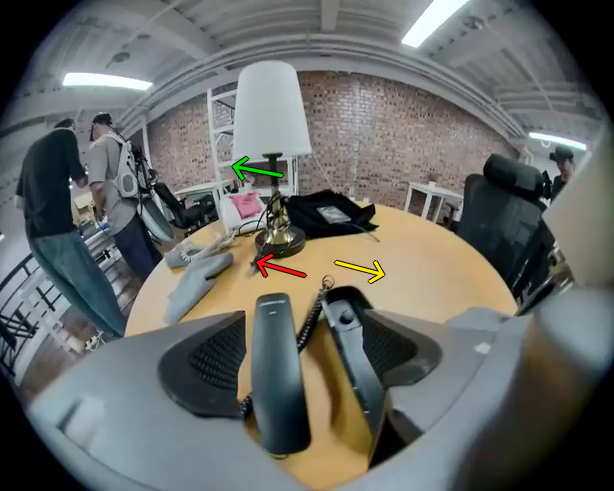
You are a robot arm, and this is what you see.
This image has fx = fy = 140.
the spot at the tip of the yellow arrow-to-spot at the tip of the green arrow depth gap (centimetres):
178.0
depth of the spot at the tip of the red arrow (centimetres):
28.2
